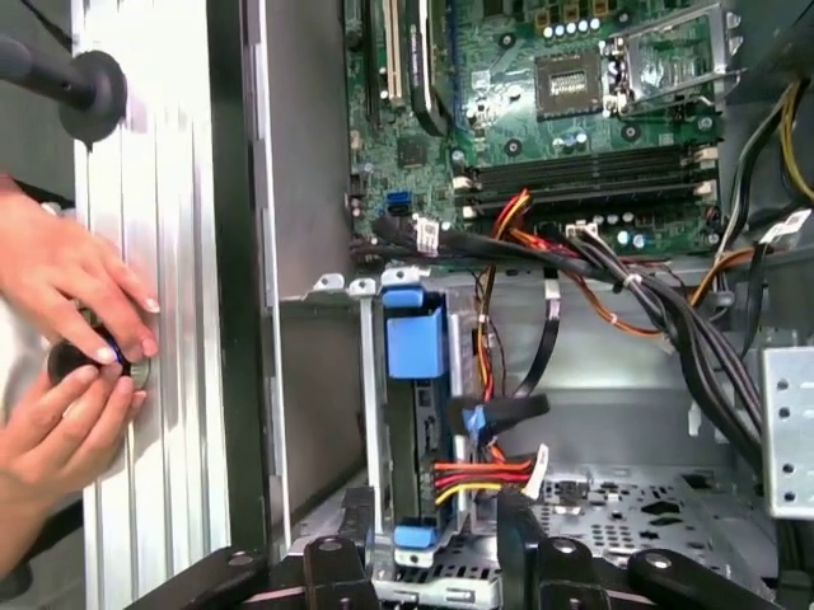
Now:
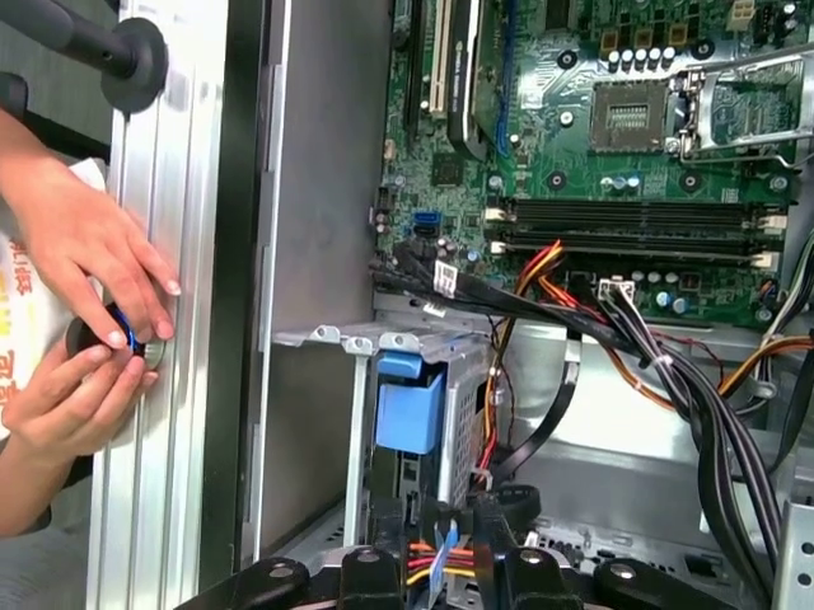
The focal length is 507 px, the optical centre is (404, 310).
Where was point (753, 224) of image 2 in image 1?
[690, 159]
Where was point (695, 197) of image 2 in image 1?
[636, 145]
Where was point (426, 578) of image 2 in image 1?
[454, 498]
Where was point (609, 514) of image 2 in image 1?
[607, 450]
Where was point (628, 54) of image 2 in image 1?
[560, 28]
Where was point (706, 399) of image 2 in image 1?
[677, 306]
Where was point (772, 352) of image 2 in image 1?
[725, 267]
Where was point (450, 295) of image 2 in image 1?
[434, 252]
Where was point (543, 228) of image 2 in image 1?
[507, 191]
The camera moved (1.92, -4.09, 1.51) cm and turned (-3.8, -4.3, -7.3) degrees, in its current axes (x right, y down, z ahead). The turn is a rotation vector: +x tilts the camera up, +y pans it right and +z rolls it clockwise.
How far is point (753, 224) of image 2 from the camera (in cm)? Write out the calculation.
Same point in image 1: (690, 159)
Lens distortion: small
Without the rotation = (690, 159) rotated by (3.8, 4.3, 7.3) degrees = (770, 156)
Parallax in y = 156 - 224 = -68 px
Pixels from centre = 156 - 310 = -154 px
Depth = (focal length · move down - pixels from centre · move ahead) / parallax = (507 · (-4.09) - (-154) · 1.51) / (-68) = (-2073.63 - (-232.54)) / (-68) = -1841.09 / (-68) = 27.1 cm
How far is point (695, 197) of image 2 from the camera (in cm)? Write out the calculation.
Same point in image 1: (636, 145)
Lens distortion: small
Without the rotation = (636, 145) rotated by (3.8, 4.3, 7.3) degrees = (713, 135)
Parallax in y = 135 - 197 = -62 px
Pixels from centre = 135 - 310 = -175 px
Depth = (focal length · move down - pixels from centre · move ahead) / parallax = (507 · (-4.09) - (-175) · 1.51) / (-62) = (-2073.63 - (-264.25)) / (-62) = -1809.38 / (-62) = 29.2 cm
